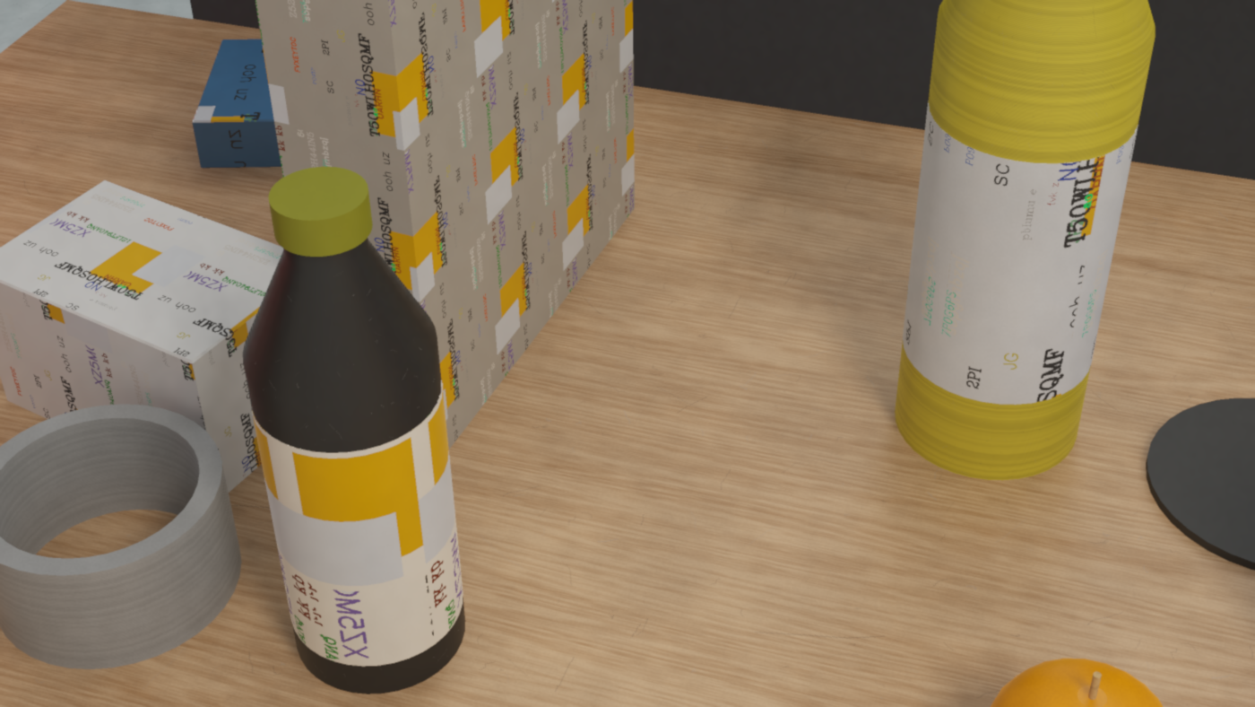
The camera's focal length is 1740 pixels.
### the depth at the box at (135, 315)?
680 millimeters.

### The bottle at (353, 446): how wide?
61 millimeters.

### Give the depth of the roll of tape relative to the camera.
611 millimeters.

